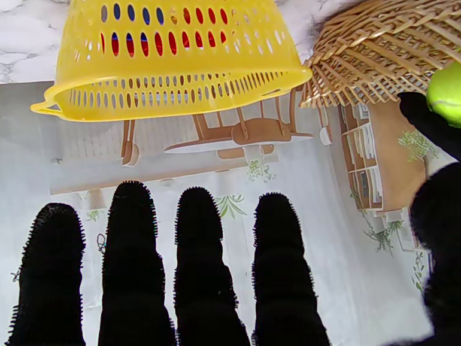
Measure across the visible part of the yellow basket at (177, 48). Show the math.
True span ≈ 12.7 cm
Edge pixels: (60, 47), (286, 29)
Span in the image = √((286 - 60)² + (47 - 29)²) = 227 px
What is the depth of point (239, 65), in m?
0.17
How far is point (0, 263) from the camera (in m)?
0.57
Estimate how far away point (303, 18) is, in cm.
29.6
